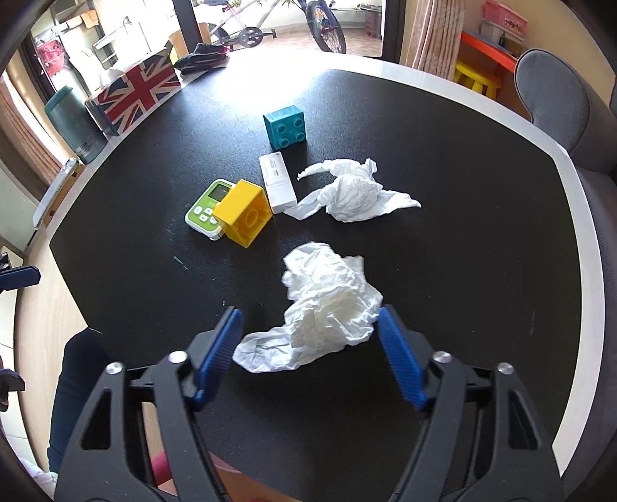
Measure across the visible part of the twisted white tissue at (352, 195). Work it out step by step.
True size ≈ 4.3 cm
Endpoints: (352, 159), (352, 222)
Apparent size = 222 - 159 = 63 px
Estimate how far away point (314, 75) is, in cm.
27.8
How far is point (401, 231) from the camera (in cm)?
15.6
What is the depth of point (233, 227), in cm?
13.5
